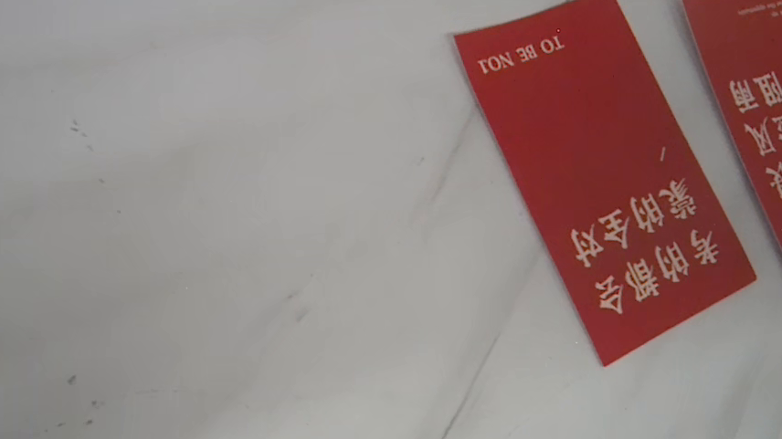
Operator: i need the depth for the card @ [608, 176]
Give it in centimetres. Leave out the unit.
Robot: 27
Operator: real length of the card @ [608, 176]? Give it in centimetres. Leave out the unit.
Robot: 14
